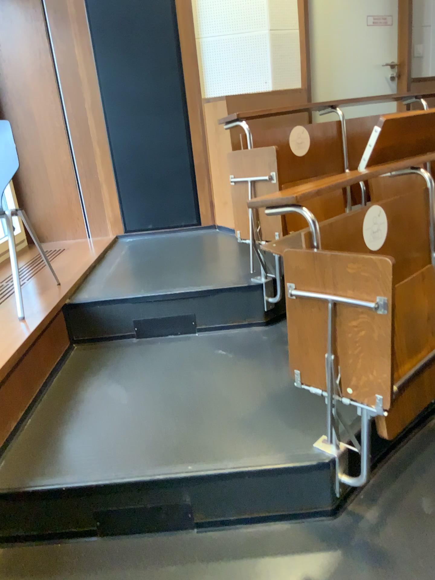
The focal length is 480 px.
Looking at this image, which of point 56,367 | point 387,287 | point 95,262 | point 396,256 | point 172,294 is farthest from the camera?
point 95,262

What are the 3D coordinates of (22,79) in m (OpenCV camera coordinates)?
(-1.28, -1.35, 3.18)

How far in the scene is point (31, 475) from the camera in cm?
149

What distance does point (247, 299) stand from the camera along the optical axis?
7.68 ft

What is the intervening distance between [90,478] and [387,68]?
3625 mm

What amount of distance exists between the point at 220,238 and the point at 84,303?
1153 mm

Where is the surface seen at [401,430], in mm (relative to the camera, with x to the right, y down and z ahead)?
(671, 534, 1747)

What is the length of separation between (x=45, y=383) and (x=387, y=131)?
167 centimetres

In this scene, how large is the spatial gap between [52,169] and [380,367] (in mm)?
2849

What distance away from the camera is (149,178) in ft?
11.2

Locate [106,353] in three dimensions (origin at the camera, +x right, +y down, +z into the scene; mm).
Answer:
(-515, 327, 2250)

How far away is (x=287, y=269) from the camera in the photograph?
131cm

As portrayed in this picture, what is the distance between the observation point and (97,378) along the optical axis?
2039 millimetres

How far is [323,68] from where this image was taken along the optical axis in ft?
11.4

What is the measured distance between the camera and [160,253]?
297 centimetres

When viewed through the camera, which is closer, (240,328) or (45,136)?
(240,328)

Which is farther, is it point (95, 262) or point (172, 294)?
point (95, 262)

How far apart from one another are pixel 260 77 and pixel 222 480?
8.73ft

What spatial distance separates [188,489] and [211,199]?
7.47ft

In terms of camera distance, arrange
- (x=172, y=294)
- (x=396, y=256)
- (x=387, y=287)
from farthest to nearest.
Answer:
(x=172, y=294) > (x=396, y=256) > (x=387, y=287)

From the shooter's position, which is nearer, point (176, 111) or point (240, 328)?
point (240, 328)

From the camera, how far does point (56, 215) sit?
3.48 metres

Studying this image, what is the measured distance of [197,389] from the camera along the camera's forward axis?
187 centimetres
